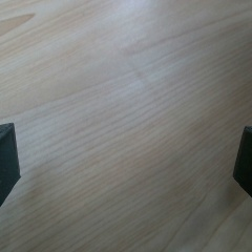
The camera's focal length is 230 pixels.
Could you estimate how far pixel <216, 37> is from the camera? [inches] 6.2 inches
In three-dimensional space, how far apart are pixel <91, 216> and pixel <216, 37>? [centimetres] 13.8 centimetres
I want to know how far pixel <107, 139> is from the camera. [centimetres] 12.1 centimetres
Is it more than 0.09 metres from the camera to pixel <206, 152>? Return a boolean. true
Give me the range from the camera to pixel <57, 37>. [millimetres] 138 millimetres
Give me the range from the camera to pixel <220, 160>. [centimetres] 12.8 centimetres
